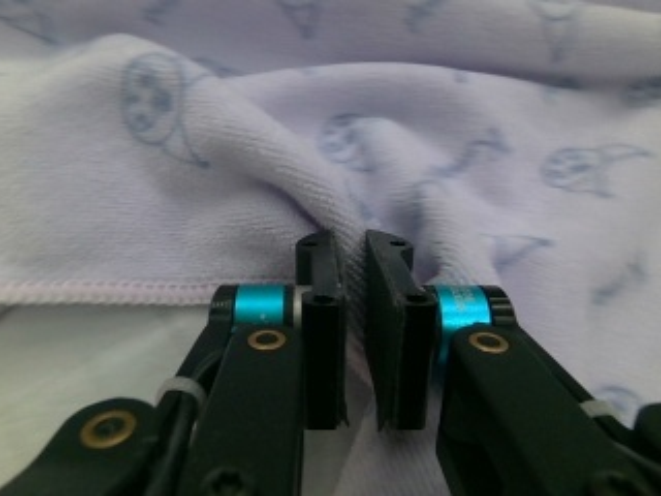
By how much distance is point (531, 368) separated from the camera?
0.068 meters

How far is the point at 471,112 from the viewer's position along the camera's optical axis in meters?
0.138

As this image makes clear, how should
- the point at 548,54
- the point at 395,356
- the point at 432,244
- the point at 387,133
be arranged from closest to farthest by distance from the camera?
the point at 395,356, the point at 432,244, the point at 387,133, the point at 548,54

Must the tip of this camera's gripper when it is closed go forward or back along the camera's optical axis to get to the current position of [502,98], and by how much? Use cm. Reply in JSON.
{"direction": "forward", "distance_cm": 3.4}

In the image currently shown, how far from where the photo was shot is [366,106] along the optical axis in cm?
13.6

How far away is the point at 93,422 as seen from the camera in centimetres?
5.8

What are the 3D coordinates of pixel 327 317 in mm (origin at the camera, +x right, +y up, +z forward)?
(-1, -12, 78)

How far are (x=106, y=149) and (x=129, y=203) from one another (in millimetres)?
15

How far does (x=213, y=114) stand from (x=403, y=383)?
70 millimetres

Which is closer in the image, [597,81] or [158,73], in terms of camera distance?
[158,73]

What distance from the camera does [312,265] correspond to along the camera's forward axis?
8.7 cm

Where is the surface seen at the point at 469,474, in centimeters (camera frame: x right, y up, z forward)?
(2.2, -3.6, 7.2)

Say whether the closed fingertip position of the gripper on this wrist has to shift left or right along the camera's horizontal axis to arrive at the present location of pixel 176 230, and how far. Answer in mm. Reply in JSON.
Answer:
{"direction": "left", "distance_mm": 38}

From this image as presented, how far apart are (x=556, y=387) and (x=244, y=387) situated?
44mm

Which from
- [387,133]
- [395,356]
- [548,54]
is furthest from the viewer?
[548,54]

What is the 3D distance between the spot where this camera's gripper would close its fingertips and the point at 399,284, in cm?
3.2

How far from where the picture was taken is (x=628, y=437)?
63 millimetres

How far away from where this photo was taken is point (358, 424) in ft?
0.288

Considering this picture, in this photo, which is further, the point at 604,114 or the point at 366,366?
the point at 604,114

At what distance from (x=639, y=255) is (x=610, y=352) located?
0.114 feet

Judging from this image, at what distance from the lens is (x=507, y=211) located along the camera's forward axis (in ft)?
0.401

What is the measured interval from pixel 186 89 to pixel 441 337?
0.078m

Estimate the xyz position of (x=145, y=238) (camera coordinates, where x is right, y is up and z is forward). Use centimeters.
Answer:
(-4.0, 0.2, 9.6)

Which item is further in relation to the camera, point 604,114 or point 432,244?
point 604,114

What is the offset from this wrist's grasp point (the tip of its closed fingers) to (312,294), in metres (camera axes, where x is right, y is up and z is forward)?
(-0.006, -0.001, -0.034)

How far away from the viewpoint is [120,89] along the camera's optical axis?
0.103 meters

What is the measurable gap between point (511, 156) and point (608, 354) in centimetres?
6.3
